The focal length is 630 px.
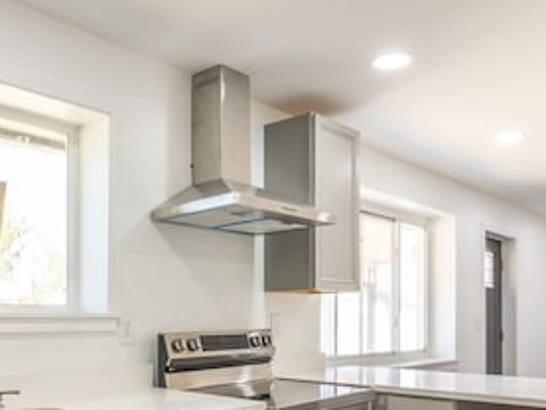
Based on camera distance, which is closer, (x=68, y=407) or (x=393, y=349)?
(x=68, y=407)

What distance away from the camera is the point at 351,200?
351 cm

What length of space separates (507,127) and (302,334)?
175 cm

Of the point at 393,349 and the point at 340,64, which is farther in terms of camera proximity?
the point at 393,349

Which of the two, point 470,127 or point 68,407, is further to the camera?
point 470,127

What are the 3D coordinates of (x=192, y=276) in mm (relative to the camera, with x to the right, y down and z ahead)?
(-383, 339, 2893)

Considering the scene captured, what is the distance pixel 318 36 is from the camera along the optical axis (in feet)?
8.94

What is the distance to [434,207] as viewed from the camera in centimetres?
521

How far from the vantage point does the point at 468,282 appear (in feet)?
18.5

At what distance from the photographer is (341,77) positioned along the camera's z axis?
3.19 meters

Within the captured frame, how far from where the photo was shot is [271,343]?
10.5ft

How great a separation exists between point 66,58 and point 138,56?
41 cm

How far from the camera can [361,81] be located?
3252 mm

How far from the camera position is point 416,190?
4967mm

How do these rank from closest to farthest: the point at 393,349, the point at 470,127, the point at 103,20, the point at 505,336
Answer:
the point at 103,20 < the point at 470,127 < the point at 393,349 < the point at 505,336

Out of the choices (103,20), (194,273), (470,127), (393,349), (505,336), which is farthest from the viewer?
(505,336)

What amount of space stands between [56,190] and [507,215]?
5.08 metres

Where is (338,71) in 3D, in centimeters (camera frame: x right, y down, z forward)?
(28, -61, 312)

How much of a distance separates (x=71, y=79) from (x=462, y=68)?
177cm

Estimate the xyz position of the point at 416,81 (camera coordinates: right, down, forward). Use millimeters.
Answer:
(674, -581, 3278)

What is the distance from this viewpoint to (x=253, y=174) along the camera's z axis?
340 centimetres

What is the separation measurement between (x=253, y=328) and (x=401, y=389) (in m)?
0.82

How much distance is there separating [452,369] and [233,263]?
2937 millimetres
